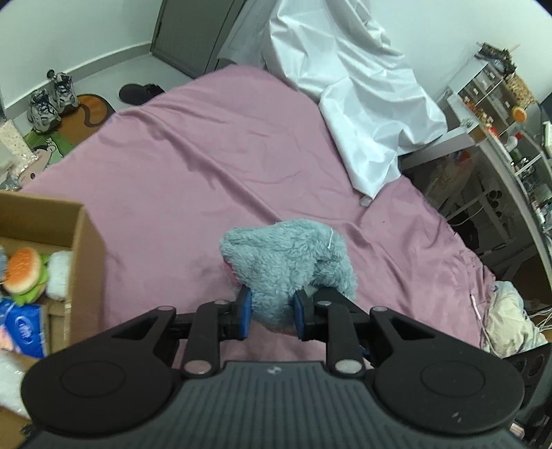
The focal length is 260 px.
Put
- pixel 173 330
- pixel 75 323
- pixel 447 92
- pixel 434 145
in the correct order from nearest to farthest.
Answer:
pixel 173 330 → pixel 75 323 → pixel 434 145 → pixel 447 92

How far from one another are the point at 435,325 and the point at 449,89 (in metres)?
0.773

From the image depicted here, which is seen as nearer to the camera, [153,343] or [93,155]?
[153,343]

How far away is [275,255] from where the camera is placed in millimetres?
142

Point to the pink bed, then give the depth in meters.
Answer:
[207, 166], 0.306 meters

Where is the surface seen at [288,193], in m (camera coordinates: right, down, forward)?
(0.021, -0.050, 0.348)

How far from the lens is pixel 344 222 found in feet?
1.169

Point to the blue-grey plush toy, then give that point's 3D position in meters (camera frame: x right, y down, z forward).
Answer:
(293, 263), at (0.012, 0.018, 0.143)

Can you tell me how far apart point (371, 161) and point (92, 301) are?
0.491 m

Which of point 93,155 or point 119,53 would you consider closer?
point 93,155

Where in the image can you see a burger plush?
(24, 273)

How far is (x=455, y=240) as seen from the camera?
507mm

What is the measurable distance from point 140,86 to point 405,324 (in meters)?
1.164

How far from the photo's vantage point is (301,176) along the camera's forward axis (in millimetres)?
378

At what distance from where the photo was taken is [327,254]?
0.487 feet

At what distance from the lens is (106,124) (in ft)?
0.929

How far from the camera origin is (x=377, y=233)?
388 millimetres

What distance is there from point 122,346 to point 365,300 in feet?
1.003

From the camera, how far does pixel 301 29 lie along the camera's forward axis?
44.9 cm

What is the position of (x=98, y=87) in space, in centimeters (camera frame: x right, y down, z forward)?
(-80.5, -66.0, 84.4)
